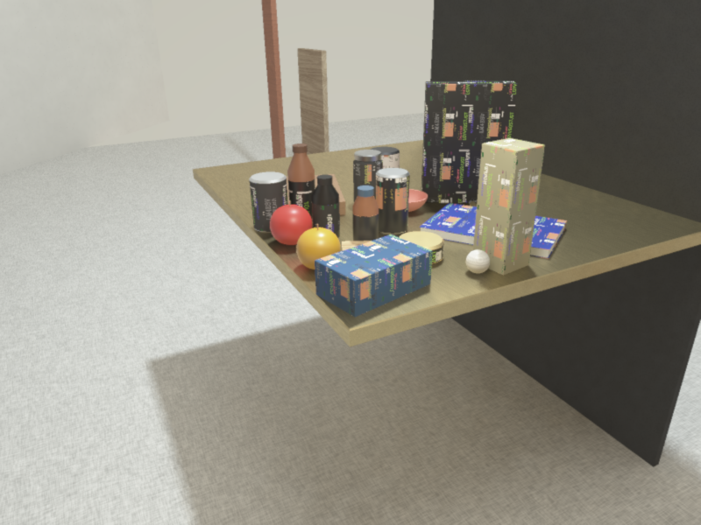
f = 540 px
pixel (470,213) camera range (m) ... 1.148
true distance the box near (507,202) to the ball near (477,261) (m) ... 0.107
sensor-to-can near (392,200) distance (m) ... 1.054
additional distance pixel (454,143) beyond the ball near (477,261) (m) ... 0.314
